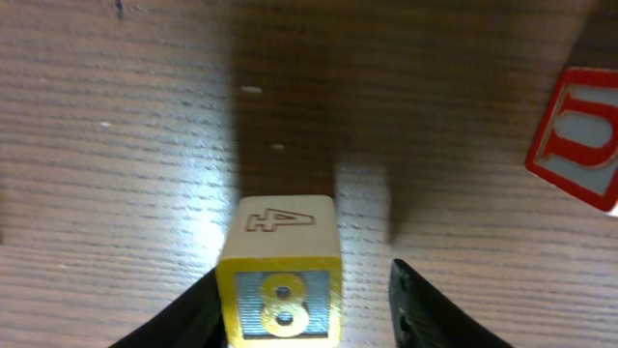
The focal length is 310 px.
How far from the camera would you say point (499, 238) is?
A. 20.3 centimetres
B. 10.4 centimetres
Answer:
B
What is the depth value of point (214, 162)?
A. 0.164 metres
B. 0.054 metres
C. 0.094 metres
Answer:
C
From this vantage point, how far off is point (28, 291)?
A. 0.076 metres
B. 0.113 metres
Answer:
B
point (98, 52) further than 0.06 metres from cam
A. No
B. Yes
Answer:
B
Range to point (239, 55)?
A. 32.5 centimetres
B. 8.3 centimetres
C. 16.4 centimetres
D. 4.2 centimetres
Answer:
B
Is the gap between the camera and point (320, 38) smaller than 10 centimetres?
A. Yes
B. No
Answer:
A
